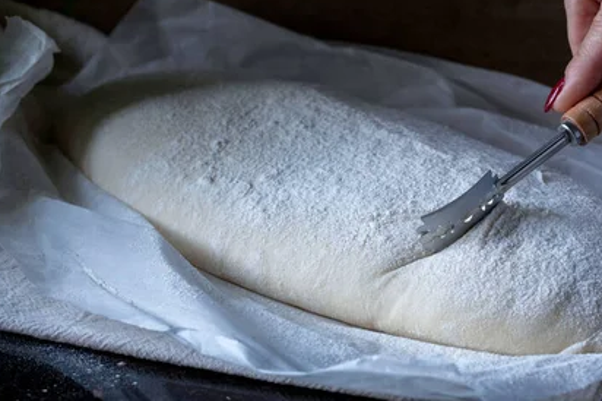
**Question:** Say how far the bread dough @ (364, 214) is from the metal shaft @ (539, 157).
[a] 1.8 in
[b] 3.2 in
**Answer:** [b]

